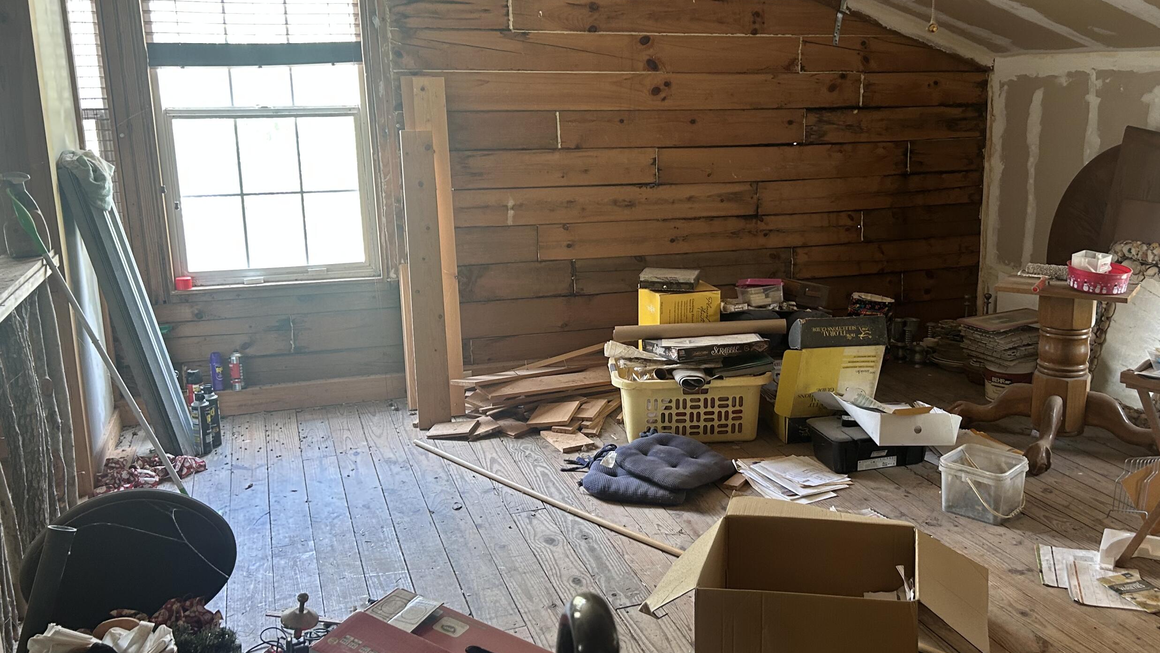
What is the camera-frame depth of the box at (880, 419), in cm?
423.8
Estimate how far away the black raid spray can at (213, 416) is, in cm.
436.5
